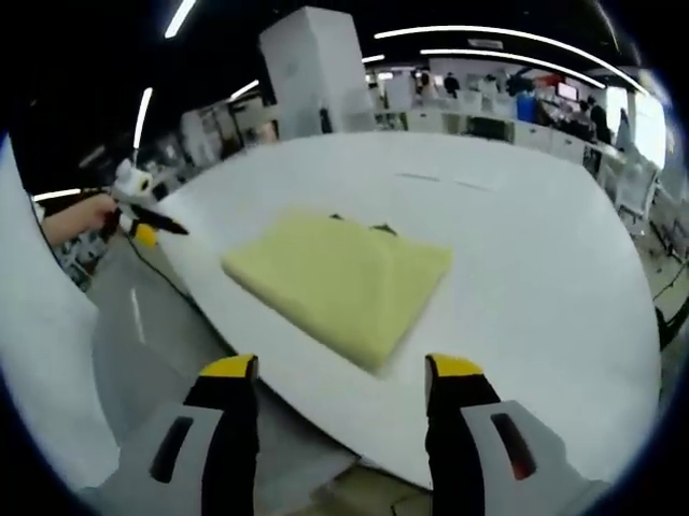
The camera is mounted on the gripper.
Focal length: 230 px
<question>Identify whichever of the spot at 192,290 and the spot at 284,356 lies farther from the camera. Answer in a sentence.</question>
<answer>Between the spot at 192,290 and the spot at 284,356, the more distant from the lens is the spot at 192,290.</answer>
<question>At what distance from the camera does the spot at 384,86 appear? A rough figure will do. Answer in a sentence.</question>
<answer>The camera sees the spot at 384,86 at a depth of 79 inches.</answer>
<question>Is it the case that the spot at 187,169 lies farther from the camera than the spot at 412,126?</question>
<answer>yes</answer>
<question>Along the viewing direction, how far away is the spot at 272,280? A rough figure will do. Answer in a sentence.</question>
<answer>The spot at 272,280 has a depth from the camera of 14 inches.</answer>
